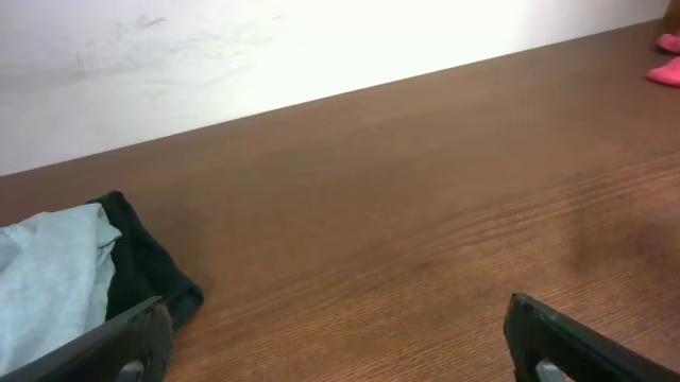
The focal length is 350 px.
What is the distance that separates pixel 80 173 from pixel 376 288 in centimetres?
48.1

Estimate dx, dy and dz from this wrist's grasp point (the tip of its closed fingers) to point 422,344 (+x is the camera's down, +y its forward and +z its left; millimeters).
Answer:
(76, 152, -59)

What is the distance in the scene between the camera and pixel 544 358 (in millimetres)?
79

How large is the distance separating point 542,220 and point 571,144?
160 millimetres

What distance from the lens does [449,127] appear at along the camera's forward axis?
492mm

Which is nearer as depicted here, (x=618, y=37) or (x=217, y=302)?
(x=217, y=302)

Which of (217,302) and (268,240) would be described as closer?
(217,302)

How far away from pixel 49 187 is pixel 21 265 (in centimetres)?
33.3

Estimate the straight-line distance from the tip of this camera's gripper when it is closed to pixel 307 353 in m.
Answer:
0.178

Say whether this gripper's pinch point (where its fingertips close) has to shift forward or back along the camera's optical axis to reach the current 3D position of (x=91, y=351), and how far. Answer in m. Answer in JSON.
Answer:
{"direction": "back", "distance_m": 0.029}

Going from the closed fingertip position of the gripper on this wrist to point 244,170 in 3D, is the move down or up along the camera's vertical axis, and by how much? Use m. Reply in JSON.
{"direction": "up", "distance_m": 0.062}

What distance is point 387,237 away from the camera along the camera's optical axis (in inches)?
13.18

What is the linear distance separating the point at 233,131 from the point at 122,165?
169 mm

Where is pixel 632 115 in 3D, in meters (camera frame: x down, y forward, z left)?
(-0.105, 0.468, -0.399)

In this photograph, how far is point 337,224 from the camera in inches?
14.07

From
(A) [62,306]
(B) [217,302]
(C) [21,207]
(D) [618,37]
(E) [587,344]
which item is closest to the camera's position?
(E) [587,344]

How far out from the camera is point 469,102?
55.1 cm

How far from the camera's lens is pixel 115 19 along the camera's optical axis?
1.541ft

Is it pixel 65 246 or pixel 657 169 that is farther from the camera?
pixel 657 169

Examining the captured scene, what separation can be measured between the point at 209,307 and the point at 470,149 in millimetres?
351

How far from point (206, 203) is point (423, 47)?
1.572 feet

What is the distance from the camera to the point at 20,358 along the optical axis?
189mm

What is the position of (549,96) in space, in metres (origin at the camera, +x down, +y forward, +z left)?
(-0.151, 0.541, -0.329)

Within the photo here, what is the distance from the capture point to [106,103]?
1.713 ft

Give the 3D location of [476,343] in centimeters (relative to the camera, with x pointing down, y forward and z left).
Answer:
(10.8, 24.3, -9.6)

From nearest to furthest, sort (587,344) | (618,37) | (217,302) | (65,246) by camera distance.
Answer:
(587,344) → (65,246) → (217,302) → (618,37)

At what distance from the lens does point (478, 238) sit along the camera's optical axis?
32.1 cm
